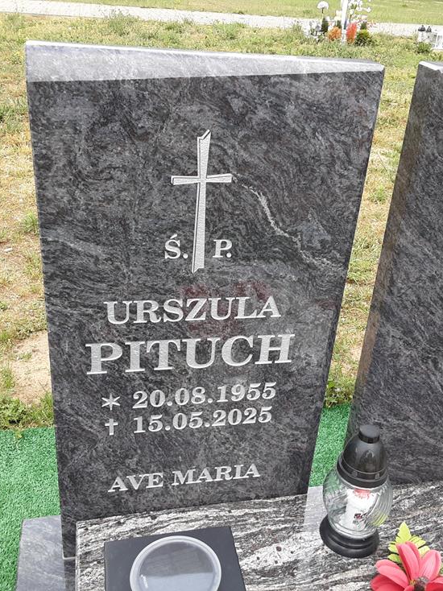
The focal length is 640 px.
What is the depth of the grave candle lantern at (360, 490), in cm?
133.1
